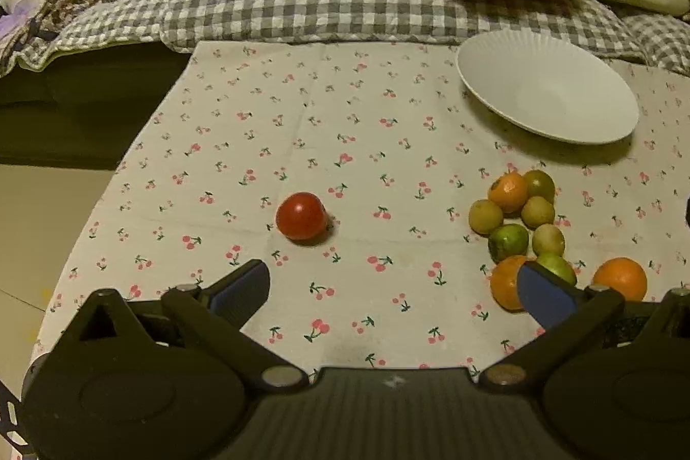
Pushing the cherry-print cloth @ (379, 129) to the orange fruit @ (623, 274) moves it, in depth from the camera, closer
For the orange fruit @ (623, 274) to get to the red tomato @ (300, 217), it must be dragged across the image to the left.
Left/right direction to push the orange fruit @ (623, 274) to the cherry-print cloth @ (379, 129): left.
